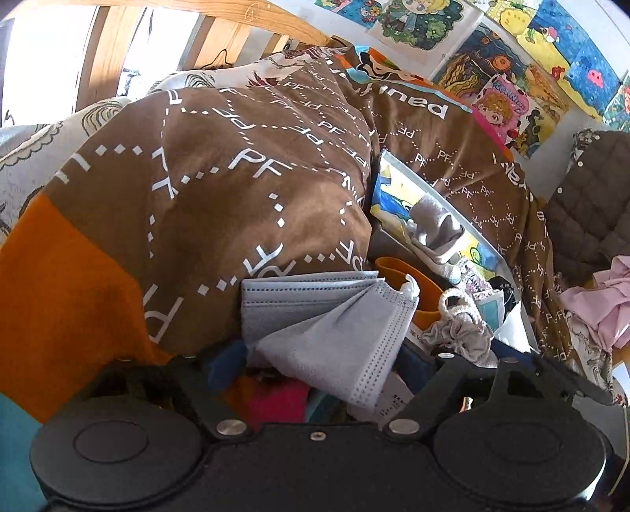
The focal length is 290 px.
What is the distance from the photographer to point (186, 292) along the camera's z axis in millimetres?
112

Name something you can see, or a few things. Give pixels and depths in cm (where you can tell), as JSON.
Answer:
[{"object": "brown blanket", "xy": [221, 189], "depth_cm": 14.6}, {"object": "folded grey face mask", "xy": [315, 315]}]

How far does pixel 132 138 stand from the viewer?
0.11 metres

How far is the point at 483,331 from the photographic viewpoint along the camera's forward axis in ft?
0.58

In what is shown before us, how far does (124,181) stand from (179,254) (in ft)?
0.14

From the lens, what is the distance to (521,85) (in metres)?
0.77

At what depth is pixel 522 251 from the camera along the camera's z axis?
1.882 feet

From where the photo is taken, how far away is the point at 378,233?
0.911 ft

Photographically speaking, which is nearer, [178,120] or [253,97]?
[178,120]

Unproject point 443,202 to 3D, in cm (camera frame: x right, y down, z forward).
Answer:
(22.8, -12.6, 49.5)

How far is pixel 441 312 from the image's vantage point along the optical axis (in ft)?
0.63

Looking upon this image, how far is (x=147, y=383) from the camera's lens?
0.243 ft

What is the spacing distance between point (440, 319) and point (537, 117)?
121.4 cm

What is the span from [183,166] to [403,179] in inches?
16.12

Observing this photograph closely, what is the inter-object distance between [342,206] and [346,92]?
1.590 ft

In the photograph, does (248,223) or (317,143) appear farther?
(317,143)

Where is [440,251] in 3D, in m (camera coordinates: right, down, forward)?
(0.117, -0.020, 0.266)

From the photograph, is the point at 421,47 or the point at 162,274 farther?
the point at 421,47
